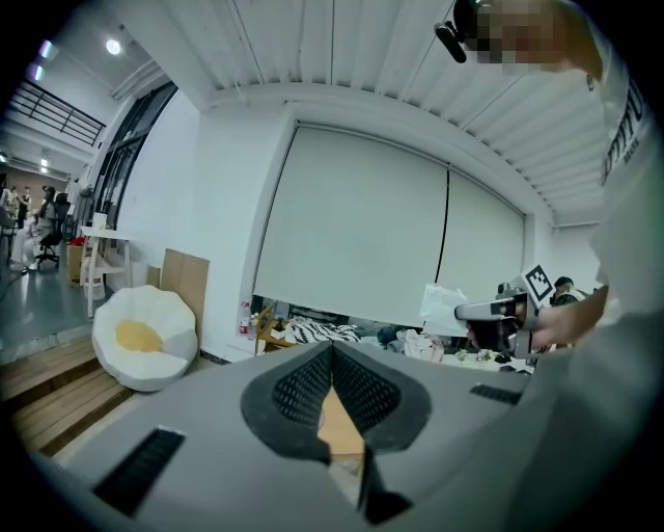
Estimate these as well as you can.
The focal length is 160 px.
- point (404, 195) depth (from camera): 1.42 m
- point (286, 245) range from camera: 1.40 m
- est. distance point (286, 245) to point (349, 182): 0.85 m
